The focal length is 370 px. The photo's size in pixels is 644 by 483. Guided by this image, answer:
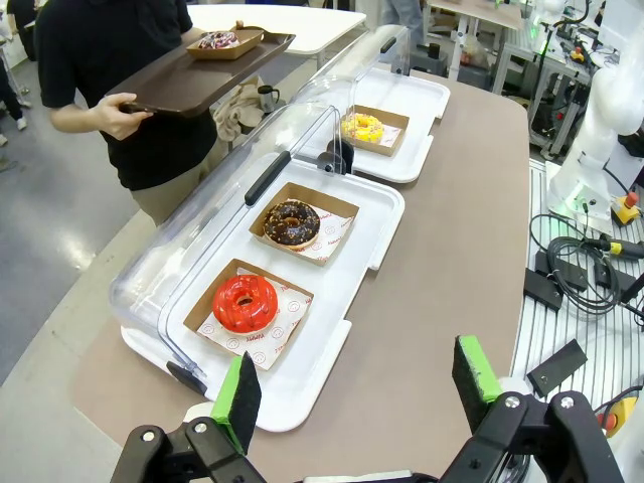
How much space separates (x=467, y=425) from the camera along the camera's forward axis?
0.420 metres

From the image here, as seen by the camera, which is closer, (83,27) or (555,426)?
(555,426)

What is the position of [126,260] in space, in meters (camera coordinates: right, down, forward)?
(-0.971, 0.069, 1.646)

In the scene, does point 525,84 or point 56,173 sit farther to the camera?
point 525,84

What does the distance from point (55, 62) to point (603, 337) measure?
1351 mm

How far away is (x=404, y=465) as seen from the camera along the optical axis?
0.391 m

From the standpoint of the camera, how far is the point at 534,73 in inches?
92.50

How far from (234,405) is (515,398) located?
93 millimetres

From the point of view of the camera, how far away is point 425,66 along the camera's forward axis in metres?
2.539

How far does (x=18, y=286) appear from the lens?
1520 mm

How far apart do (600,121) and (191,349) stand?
101.3 cm

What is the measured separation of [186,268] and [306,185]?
1.190ft

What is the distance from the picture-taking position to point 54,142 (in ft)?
7.557

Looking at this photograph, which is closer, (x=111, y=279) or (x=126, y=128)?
(x=126, y=128)

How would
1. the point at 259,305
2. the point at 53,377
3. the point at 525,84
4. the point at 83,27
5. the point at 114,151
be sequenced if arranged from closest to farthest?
the point at 259,305 < the point at 83,27 < the point at 114,151 < the point at 53,377 < the point at 525,84

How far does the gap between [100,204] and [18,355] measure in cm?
100.4

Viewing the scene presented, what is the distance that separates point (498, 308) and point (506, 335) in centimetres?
4.8

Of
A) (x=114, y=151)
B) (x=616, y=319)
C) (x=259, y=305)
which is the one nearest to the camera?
(x=259, y=305)

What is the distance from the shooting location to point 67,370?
1.271 meters

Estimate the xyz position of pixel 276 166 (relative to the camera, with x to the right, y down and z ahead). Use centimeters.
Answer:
(-5.2, -9.4, 42.0)

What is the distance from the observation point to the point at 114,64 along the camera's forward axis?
645mm

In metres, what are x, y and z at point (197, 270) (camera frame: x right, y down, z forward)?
(-0.124, 0.024, 0.354)

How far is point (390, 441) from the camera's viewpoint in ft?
1.348
